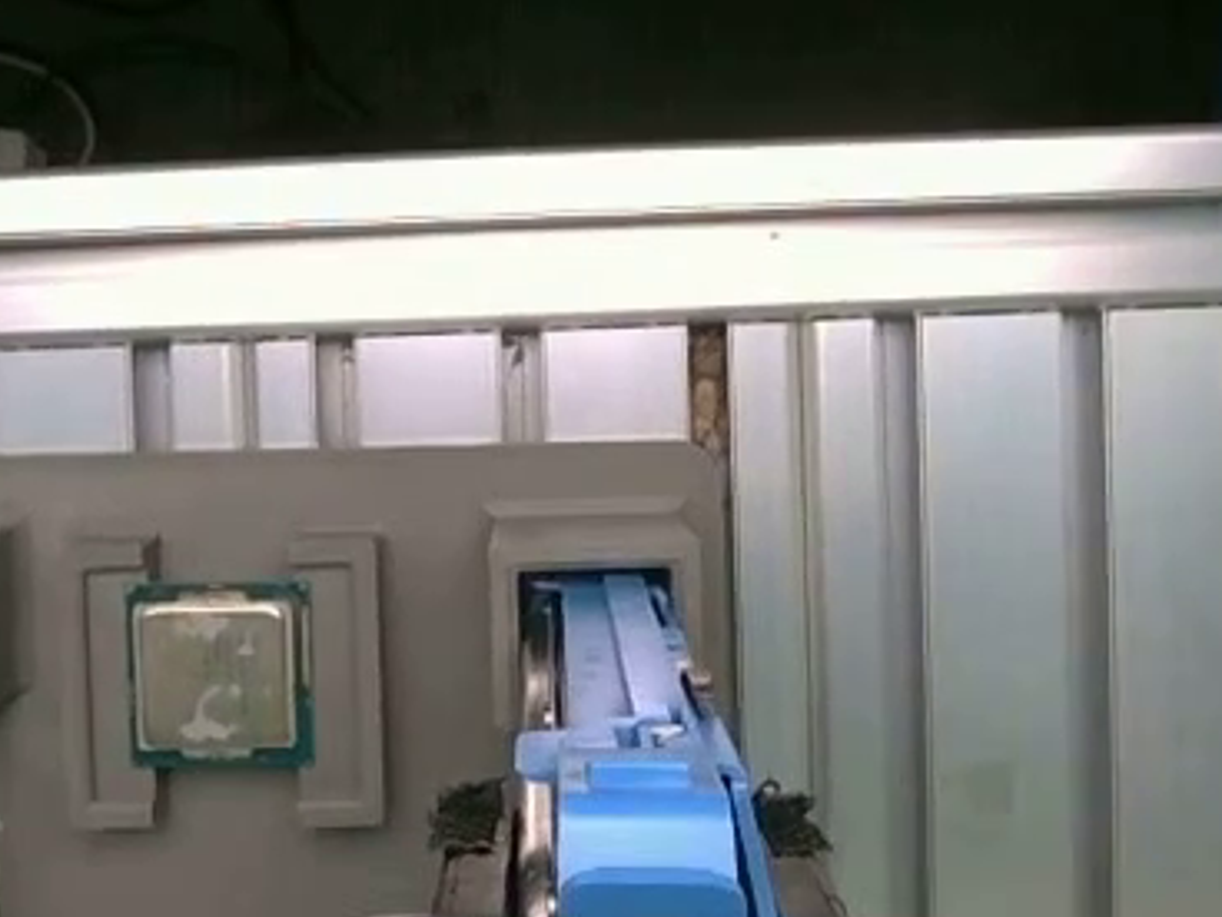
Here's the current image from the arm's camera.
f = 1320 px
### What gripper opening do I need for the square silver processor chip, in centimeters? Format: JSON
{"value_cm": 3.4}

